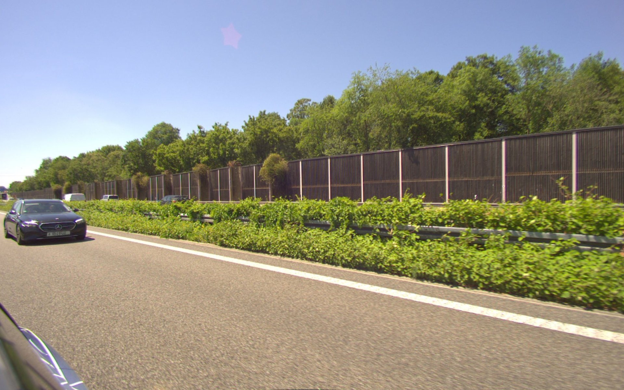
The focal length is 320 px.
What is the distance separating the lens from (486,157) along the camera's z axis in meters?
24.4

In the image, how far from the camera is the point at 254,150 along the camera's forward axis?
40.8m

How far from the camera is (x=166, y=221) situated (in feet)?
44.6

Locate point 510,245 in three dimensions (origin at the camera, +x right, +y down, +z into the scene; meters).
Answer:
(3.72, 0.92, 5.93)

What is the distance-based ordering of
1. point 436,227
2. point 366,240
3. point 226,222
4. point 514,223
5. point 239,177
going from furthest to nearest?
point 239,177
point 226,222
point 366,240
point 436,227
point 514,223

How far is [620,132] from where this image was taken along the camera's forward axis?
19.5 metres

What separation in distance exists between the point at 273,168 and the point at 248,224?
94.5 feet

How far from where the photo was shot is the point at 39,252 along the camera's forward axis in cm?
923

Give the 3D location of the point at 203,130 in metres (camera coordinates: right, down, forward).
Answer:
(-17.42, -10.42, 54.59)

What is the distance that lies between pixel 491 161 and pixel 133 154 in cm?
6625

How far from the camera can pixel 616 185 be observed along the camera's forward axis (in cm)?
1975

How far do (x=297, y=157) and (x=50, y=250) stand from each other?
35673 mm

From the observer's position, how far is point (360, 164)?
3155cm

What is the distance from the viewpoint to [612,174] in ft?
65.2

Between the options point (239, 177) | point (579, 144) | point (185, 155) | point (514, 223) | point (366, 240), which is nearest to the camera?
point (514, 223)

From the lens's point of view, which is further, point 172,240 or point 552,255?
point 172,240

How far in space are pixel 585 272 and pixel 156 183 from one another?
64952mm

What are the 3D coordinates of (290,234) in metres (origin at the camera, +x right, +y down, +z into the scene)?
(-0.43, 1.02, 8.39)

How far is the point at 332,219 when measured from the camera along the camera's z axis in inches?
338

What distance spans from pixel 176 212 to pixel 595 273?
44.8 ft

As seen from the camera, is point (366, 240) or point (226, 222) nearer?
point (366, 240)

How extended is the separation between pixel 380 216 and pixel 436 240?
1.38 m
